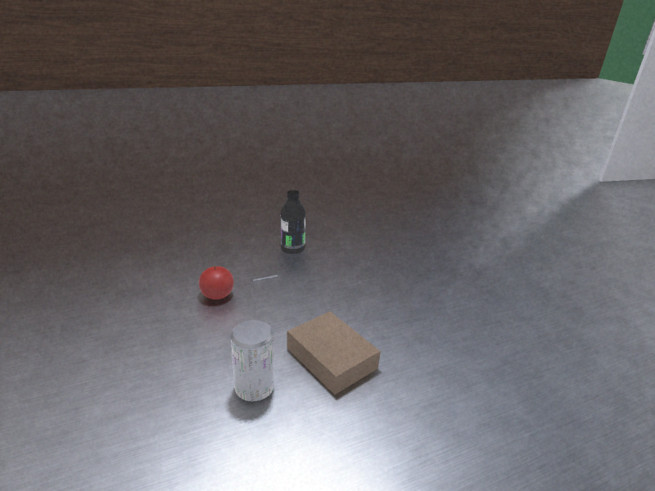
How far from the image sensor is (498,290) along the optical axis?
40.85 inches

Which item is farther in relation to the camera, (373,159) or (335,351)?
(373,159)

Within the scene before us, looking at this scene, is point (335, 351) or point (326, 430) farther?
point (335, 351)

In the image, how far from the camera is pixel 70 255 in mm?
1084

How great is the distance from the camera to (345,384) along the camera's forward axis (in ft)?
2.440

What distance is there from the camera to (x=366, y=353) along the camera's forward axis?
2.508 feet

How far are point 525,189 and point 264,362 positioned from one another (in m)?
1.341

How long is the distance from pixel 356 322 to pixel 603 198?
122.6 cm

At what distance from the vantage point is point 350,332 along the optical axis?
0.812 metres

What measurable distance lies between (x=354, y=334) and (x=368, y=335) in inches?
2.93

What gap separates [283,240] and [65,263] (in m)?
0.527

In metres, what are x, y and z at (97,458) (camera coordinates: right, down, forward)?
(-0.324, 0.301, 0.615)

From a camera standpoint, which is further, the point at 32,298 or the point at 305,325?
the point at 32,298

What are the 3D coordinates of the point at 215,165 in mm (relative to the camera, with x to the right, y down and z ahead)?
(-440, -315, 1720)

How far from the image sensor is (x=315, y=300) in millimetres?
967

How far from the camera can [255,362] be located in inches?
26.38

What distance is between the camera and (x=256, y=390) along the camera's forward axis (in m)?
0.700
